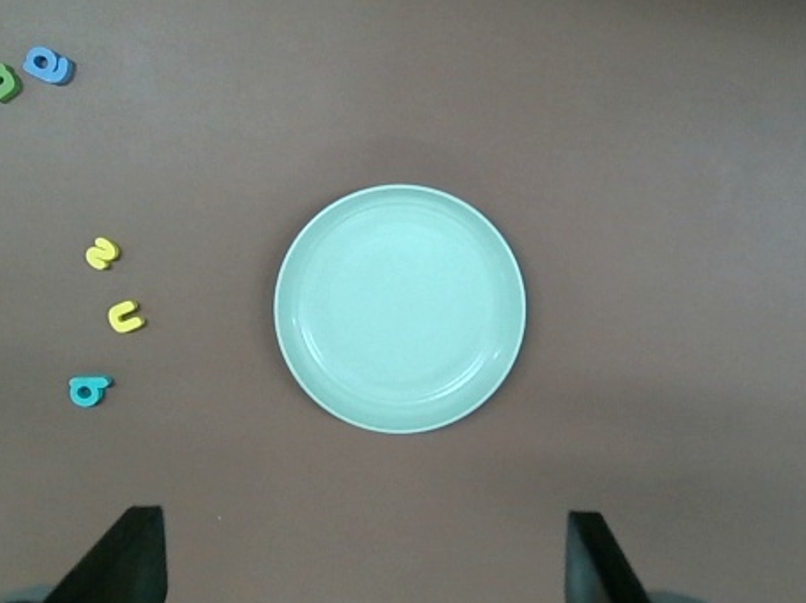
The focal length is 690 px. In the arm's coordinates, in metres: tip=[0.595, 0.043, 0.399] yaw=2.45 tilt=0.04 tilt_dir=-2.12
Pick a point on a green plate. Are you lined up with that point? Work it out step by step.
Green plate: at (399, 288)
Spot straight below the gripper: (402, 313)
Gap right in the picture ≈ -0.002 m
Gap up in the picture ≈ 0.022 m
Picture right, in the arm's axes = (cos(yaw), sin(yaw)) = (cos(2.45), sin(2.45)) = (-0.770, 0.638)
Picture up, in the arm's axes = (-sin(yaw), cos(yaw)) = (-0.638, -0.770)
Move = gap right × picture right + gap up × picture up = -0.002 × (-0.770, 0.638) + 0.022 × (-0.638, -0.770) = (-0.012, -0.018) m
New position = tip + move = (0.595, 0.043) + (-0.012, -0.018) = (0.583, 0.025) m
Distance to move = √((-0.012)² + (-0.018)²) = 0.022 m
Lined up (within 0.02 m)? 0.022 ≥ 0.02, so no
